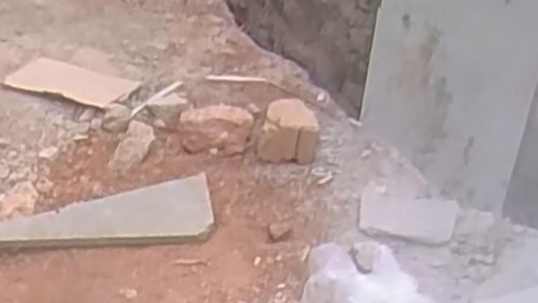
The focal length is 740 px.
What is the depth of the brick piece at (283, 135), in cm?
109.4
